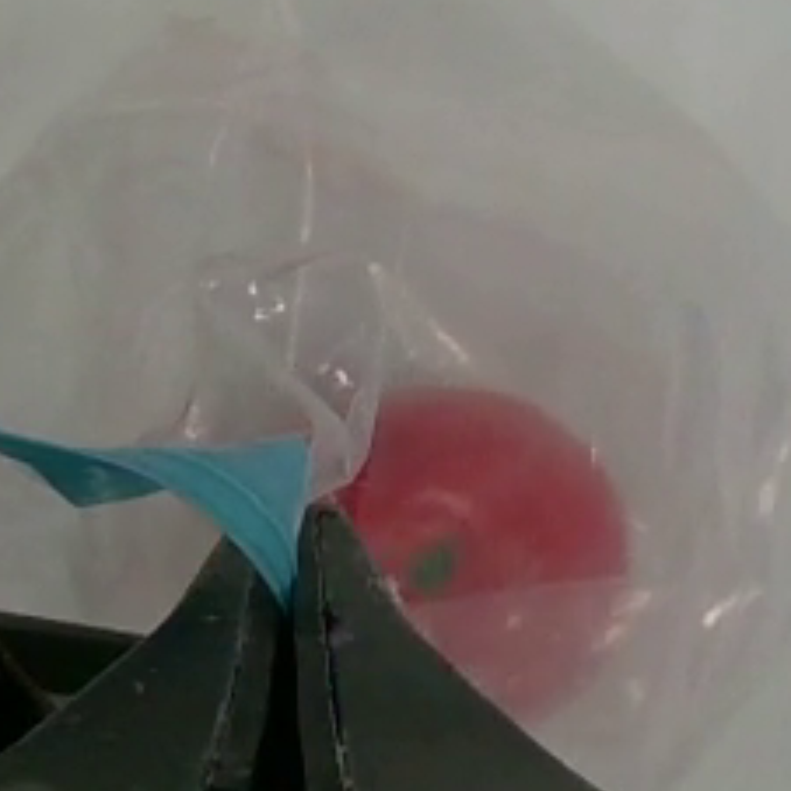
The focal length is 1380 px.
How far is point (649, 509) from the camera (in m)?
0.363
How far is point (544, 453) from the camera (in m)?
0.352
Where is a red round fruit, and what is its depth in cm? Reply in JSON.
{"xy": [491, 519], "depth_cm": 34.1}
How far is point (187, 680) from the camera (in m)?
0.095
